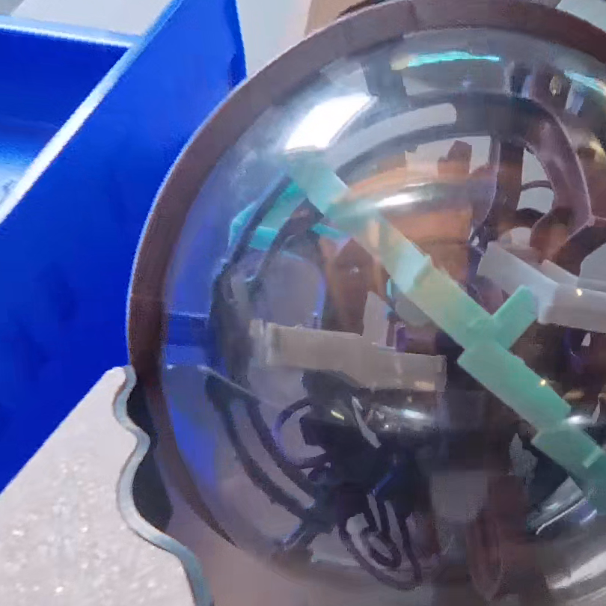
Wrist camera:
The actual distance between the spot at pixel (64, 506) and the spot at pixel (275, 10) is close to 49 centimeters.
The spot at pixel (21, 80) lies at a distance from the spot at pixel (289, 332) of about 33 centimeters.
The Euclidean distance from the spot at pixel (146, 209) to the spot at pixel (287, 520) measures 18 centimeters.
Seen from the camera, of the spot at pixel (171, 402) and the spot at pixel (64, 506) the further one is the spot at pixel (171, 402).
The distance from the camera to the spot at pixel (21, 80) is 39 centimeters.
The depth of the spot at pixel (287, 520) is 13 centimeters.
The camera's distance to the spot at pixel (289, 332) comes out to 12 centimeters.
